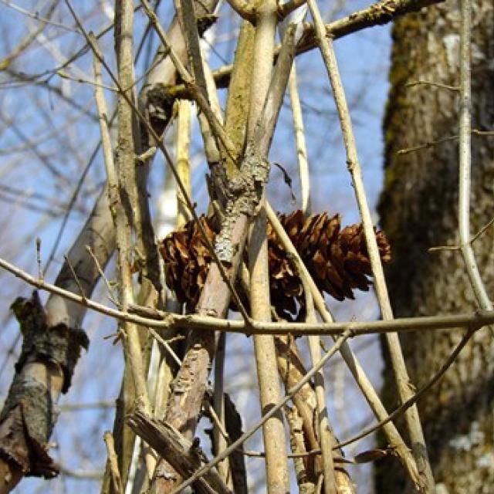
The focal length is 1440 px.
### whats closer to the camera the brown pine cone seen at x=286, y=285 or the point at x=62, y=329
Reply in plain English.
Weighing the brown pine cone seen at x=286, y=285 against the point at x=62, y=329 for camera distance, the nearer is the brown pine cone seen at x=286, y=285.

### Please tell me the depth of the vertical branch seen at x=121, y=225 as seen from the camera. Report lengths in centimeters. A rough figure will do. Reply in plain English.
From the lens, the vertical branch seen at x=121, y=225 is about 84 cm away.

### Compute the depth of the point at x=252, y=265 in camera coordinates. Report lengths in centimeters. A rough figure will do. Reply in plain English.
In camera coordinates, the point at x=252, y=265 has a depth of 76 cm.

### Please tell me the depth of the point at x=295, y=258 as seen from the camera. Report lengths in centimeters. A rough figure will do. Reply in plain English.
The scene depth at the point at x=295, y=258 is 77 cm.

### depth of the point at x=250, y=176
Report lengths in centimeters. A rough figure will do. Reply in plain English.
The range from the camera to the point at x=250, y=176 is 76 cm.

